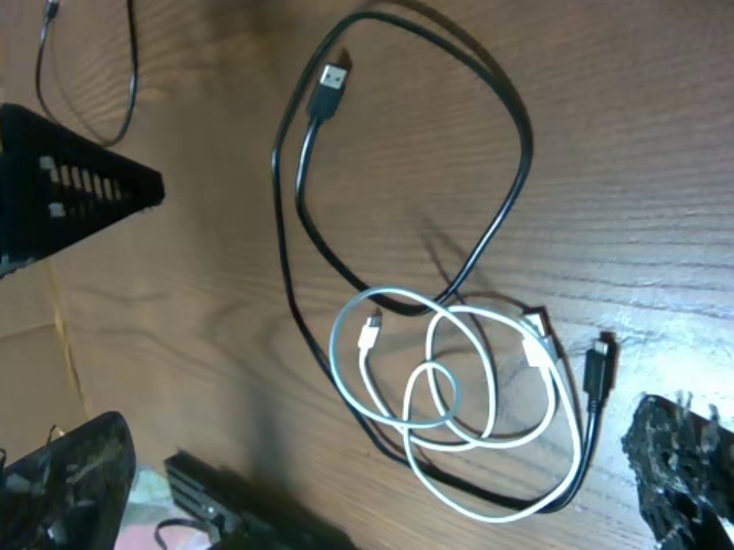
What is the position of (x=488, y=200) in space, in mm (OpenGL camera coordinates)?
(59, 36, -242)

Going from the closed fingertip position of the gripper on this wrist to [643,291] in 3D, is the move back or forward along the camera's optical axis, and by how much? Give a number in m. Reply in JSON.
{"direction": "forward", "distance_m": 0.109}

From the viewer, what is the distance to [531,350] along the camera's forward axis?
0.244 meters

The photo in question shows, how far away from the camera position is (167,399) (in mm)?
586

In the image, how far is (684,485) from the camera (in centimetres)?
8.0

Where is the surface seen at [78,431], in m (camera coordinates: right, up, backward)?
(-0.048, -0.026, -0.082)

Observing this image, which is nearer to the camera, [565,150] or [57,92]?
[565,150]

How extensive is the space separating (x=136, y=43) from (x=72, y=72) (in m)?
0.172

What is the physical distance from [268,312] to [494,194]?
222 millimetres

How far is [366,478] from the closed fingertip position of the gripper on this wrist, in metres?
0.291

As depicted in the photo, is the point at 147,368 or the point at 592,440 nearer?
the point at 592,440

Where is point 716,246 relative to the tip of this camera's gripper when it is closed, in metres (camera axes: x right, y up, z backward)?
(0.131, 0.045, -0.088)

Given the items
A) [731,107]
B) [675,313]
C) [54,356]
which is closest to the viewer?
[731,107]

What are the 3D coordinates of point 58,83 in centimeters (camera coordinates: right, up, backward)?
(-37.0, 23.1, -58.9)

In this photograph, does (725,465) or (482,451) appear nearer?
(725,465)

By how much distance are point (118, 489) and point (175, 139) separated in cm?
39.6

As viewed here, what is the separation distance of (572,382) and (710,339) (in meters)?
0.062

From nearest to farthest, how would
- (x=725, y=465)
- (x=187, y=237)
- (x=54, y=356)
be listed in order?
(x=725, y=465), (x=187, y=237), (x=54, y=356)

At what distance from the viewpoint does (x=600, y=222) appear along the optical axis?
209 mm

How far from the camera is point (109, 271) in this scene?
61.6 cm

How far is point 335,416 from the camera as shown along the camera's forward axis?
0.369 metres

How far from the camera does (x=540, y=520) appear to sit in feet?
0.875

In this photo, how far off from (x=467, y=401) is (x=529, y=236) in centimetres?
10.4

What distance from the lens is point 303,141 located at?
1.048ft

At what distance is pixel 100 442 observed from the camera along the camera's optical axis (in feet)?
0.280

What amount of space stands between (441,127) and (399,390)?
0.163 metres

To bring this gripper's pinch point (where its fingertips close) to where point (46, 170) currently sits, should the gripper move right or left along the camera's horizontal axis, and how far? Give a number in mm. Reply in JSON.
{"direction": "left", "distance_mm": 139}
